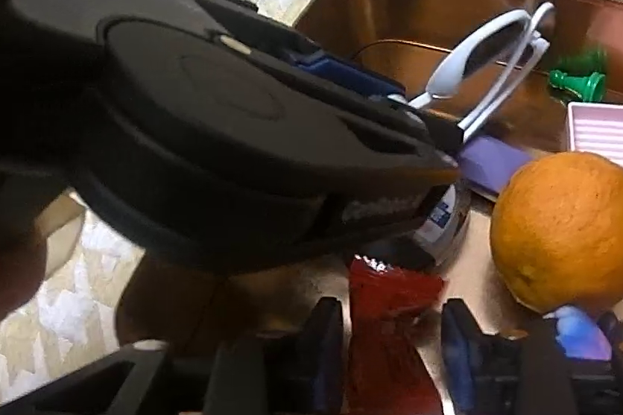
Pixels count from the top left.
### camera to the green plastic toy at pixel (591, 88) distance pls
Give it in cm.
22 centimeters

